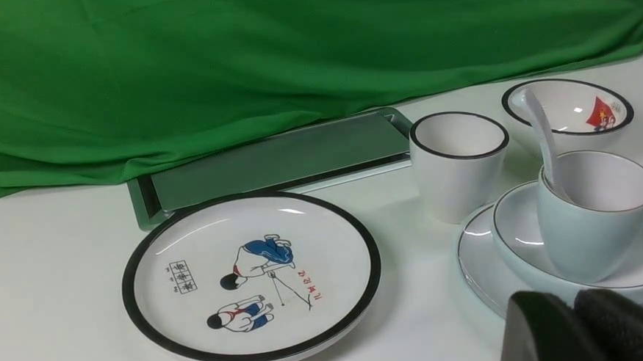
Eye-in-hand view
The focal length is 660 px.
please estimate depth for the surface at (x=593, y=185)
49.4 cm.
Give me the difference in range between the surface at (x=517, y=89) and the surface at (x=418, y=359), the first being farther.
21.7 cm.
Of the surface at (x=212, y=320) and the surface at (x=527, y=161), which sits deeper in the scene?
The surface at (x=527, y=161).
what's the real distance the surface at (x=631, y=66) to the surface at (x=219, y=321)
61.3 cm.
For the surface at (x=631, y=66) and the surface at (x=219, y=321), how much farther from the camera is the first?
34.5 cm.
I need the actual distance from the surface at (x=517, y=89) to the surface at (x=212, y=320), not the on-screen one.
38.2 cm.
